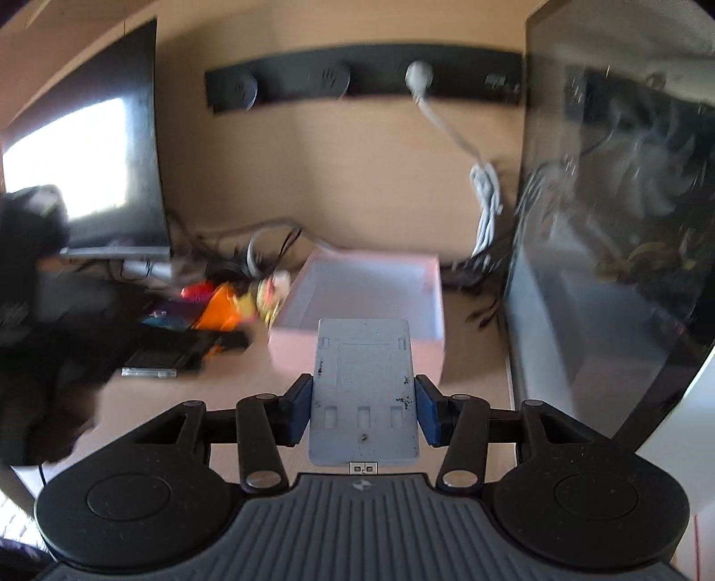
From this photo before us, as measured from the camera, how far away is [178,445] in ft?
0.208

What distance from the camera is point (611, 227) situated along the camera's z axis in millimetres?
179

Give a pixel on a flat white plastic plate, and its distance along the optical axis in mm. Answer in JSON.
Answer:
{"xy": [363, 393], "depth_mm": 123}

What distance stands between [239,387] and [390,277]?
27.6 cm

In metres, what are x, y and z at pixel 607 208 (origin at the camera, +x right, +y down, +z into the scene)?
(0.174, -0.067, 0.182)

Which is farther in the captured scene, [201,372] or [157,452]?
[201,372]

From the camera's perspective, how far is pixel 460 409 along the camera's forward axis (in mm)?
92

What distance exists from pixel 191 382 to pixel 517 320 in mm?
422

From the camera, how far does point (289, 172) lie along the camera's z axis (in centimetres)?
51.6

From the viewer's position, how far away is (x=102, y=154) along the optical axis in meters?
0.426

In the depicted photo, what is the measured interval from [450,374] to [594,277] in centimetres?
22.5

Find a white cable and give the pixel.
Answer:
(485, 197)

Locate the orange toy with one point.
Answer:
[218,309]

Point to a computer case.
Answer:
(616, 233)

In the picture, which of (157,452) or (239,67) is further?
(239,67)

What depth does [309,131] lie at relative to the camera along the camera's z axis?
46.8cm

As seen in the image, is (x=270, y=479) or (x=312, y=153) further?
(x=312, y=153)

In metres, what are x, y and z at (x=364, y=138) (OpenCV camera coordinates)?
(0.004, -0.247, 0.458)

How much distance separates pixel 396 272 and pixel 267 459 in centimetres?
46.1

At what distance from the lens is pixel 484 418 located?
0.265 ft

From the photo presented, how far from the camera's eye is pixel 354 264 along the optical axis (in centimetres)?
51.4

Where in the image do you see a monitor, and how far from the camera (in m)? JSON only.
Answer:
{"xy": [89, 170], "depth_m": 0.447}
